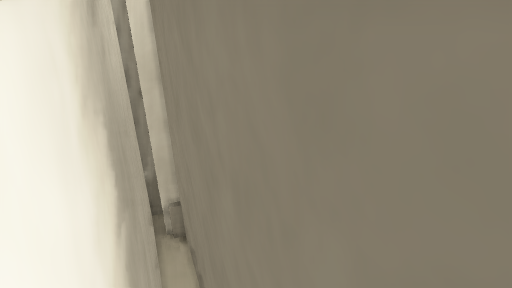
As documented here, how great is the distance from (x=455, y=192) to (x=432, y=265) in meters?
0.064

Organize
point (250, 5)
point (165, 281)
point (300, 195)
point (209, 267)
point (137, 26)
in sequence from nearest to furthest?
1. point (300, 195)
2. point (250, 5)
3. point (209, 267)
4. point (137, 26)
5. point (165, 281)

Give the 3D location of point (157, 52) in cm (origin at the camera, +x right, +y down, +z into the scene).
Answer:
(-68.5, -63.6, 260.5)

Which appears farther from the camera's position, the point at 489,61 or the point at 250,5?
the point at 250,5

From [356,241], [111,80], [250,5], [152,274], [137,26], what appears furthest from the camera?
[137,26]

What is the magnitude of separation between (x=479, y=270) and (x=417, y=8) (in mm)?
164

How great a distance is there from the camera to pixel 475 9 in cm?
19.6

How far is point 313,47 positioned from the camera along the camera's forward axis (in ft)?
1.234

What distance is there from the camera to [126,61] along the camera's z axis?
2900 millimetres

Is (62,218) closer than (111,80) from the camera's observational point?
Yes

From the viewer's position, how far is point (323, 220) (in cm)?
42.5

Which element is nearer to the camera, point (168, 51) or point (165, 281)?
point (168, 51)

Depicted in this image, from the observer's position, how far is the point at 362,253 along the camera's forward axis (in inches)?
13.91

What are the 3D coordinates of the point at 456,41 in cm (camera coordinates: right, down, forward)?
(11.3, -5.8, 21.1)

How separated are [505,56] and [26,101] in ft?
0.973

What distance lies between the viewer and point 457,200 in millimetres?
230

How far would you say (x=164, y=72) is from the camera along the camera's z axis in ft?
7.578

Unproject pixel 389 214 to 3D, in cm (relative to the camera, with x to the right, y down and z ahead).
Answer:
(10.7, 5.7, 30.1)

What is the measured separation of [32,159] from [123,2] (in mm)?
2823

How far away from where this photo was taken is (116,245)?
60.8 cm

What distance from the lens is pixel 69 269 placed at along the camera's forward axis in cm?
29.8

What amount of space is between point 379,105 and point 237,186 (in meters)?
0.580

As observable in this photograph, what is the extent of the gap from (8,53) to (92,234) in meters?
0.239
